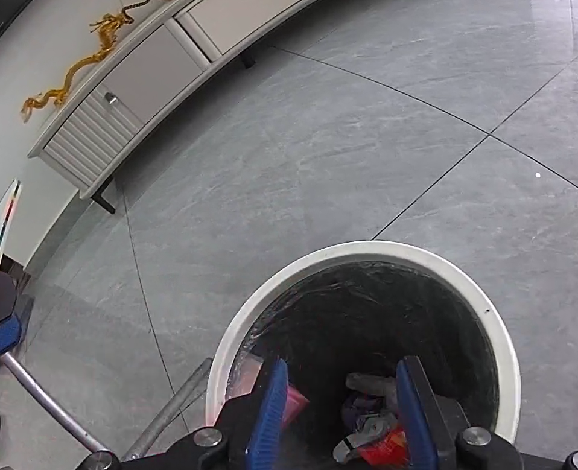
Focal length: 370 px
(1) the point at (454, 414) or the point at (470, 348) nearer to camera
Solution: point at (454, 414)
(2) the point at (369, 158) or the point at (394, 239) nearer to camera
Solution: point at (394, 239)
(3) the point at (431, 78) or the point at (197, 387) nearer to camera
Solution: point at (197, 387)
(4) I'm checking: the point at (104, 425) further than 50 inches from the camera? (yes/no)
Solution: No.
